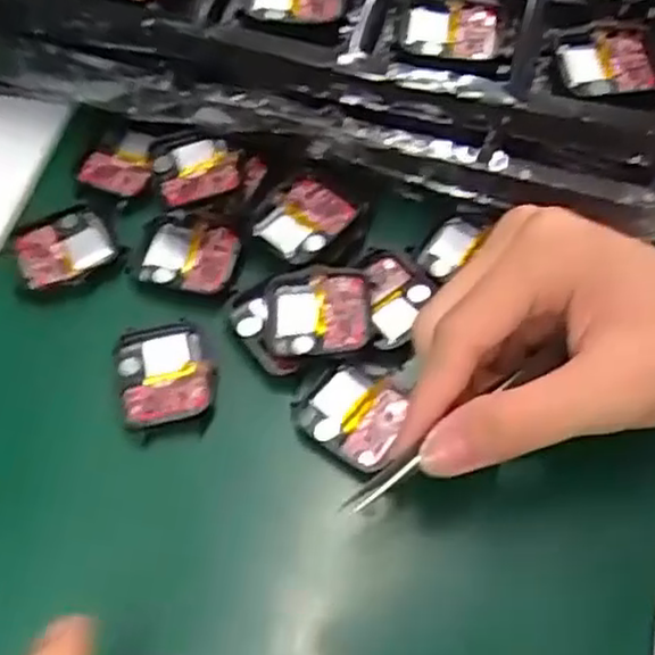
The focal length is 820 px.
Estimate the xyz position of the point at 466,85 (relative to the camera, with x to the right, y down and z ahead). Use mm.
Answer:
(54, -94, 320)

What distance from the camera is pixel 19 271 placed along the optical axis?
0.35 meters

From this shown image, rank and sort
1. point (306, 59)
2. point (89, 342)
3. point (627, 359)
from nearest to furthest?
point (627, 359) → point (306, 59) → point (89, 342)

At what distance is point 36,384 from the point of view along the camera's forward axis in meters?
0.37

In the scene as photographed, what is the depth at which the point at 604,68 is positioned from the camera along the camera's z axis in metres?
0.33

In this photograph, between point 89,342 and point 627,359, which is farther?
point 89,342

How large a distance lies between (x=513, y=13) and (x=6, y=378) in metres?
0.27

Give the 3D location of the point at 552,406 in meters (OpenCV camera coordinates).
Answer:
(0.073, 0.026, 0.267)

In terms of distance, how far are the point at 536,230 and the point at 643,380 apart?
0.06m

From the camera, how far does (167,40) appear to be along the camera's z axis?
0.34 meters

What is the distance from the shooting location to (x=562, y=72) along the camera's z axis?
332 millimetres

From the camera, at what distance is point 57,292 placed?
0.35m

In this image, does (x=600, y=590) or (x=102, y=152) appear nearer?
(x=600, y=590)

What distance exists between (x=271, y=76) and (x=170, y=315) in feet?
0.35

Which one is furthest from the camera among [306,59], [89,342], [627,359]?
[89,342]

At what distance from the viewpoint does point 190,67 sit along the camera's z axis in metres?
0.34

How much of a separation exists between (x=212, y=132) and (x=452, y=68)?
0.343 feet

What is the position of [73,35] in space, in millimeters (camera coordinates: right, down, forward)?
(-105, -120, 342)

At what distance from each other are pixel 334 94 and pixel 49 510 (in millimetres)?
224

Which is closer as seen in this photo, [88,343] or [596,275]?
[596,275]

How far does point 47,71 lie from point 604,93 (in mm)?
232

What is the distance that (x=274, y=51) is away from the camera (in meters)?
0.33

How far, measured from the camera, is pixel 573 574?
33.8cm
